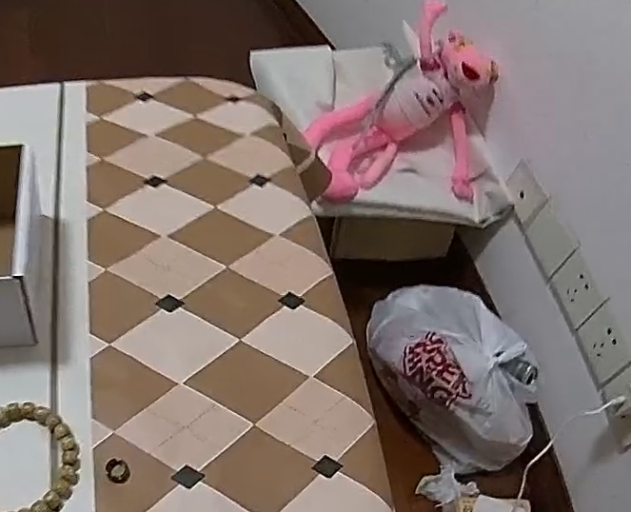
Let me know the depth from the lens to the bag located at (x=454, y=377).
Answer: Depth: 75.6 centimeters.
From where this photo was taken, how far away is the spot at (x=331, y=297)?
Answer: That's 42.3 centimeters.
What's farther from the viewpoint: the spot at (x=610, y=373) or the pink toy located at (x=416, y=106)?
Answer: The pink toy located at (x=416, y=106) is the more distant one.
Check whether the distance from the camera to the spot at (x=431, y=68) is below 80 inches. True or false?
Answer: True.
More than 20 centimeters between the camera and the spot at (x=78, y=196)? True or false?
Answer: True.
